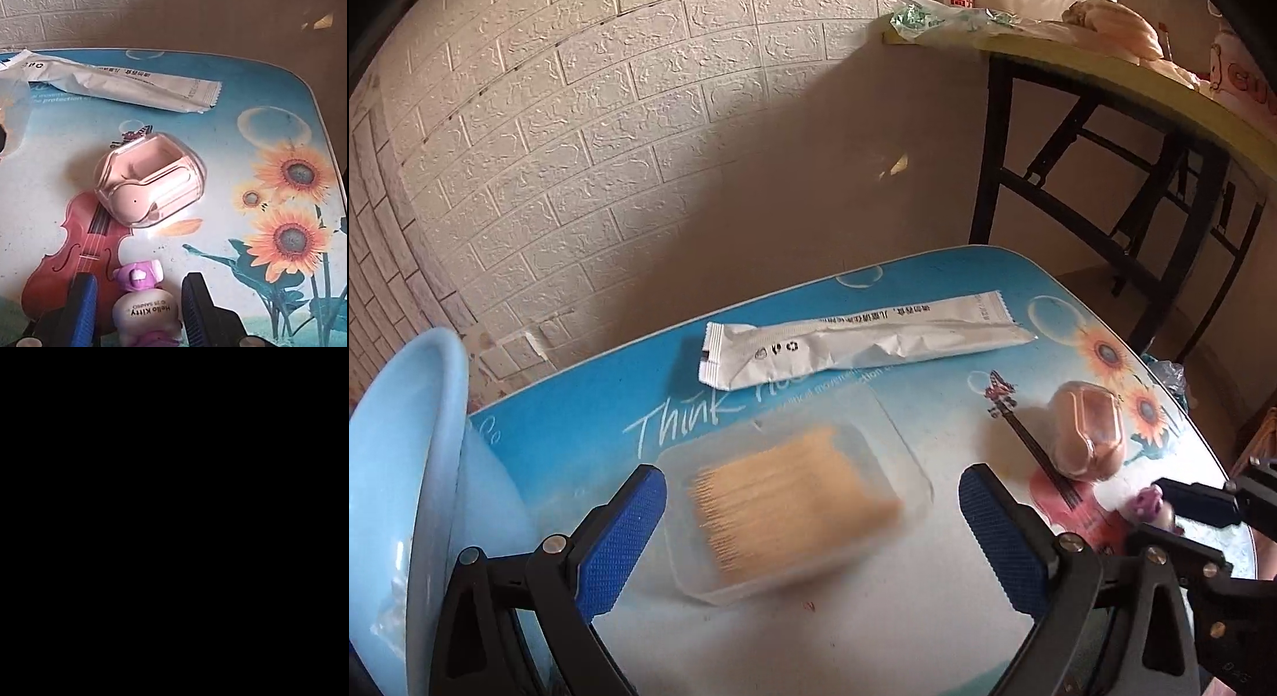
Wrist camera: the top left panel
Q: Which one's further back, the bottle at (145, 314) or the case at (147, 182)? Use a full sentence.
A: Of the bottle at (145, 314) and the case at (147, 182), the more distant from the viewpoint is the case.
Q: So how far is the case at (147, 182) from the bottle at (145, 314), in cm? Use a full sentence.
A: distance from the case at (147, 182) to the bottle at (145, 314) is roughly 5.4 centimeters
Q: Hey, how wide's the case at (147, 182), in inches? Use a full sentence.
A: The width across the case at (147, 182) works out to 1.8 inches.
